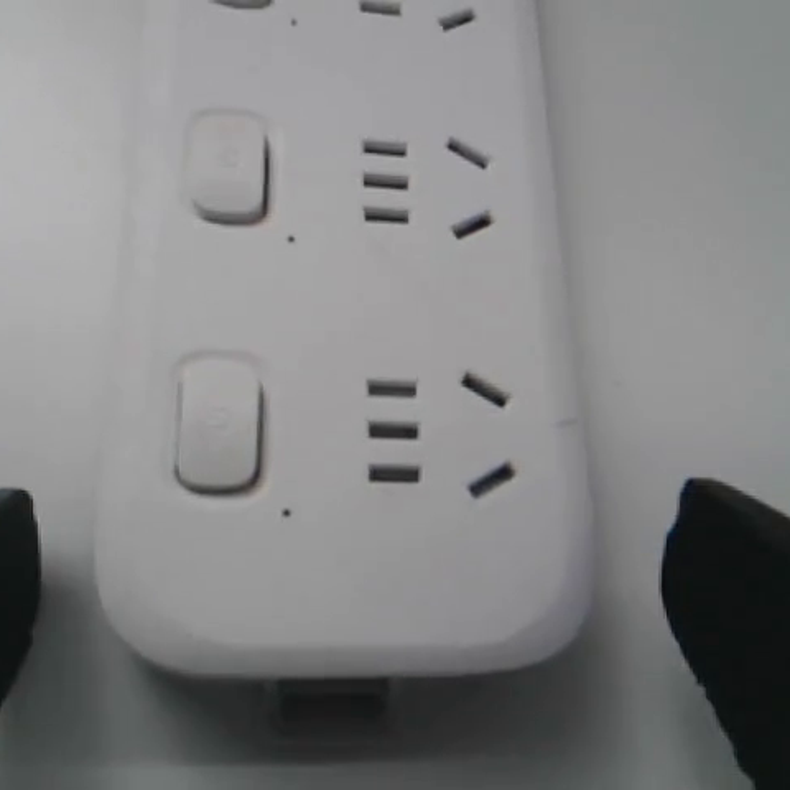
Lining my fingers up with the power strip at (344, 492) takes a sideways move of 2 mm to the left.
